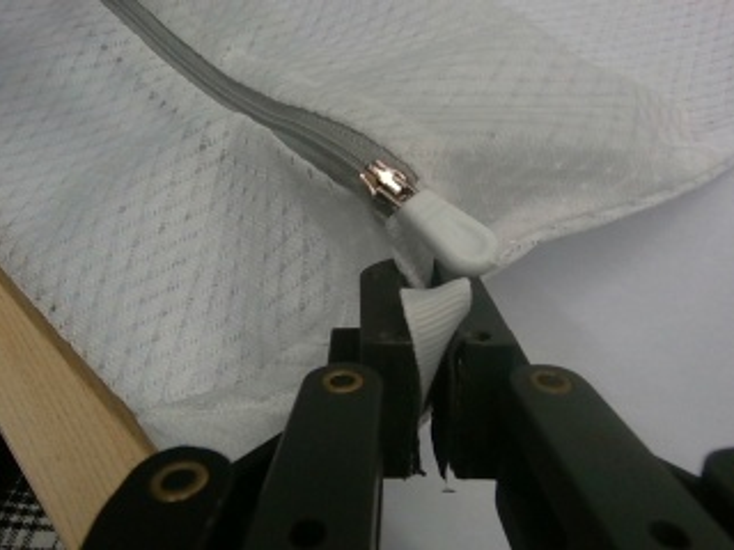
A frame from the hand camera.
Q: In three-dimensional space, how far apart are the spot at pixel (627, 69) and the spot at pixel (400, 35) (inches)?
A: 3.6 in
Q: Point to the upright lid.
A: This photo doesn't show any upright lid.
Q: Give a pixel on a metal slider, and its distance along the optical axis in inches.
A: (388, 182), 3.7 in
